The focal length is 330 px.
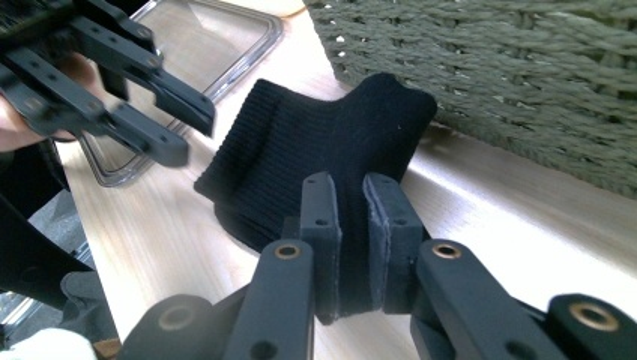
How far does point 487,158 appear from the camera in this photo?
0.501 feet

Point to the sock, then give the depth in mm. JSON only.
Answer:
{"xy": [316, 141], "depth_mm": 150}

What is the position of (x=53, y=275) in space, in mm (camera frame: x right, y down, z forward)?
(-337, 123, 412)

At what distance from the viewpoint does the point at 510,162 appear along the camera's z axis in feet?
0.483

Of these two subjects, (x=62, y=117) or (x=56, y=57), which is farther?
(x=56, y=57)

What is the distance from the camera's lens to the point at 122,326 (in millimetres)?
182

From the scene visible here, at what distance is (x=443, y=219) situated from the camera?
14.5cm

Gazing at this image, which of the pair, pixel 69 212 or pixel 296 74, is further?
pixel 69 212

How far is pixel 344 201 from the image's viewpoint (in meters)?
0.099

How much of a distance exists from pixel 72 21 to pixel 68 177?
0.177m

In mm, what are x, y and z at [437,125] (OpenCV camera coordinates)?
(64, -28, 173)

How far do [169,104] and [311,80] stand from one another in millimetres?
99

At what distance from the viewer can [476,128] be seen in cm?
15.4

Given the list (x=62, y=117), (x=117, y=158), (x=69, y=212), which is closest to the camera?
(x=62, y=117)

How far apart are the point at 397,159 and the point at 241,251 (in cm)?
10.7

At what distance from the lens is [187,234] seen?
201 millimetres

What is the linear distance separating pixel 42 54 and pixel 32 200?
142.2 centimetres

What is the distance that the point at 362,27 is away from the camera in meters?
0.161
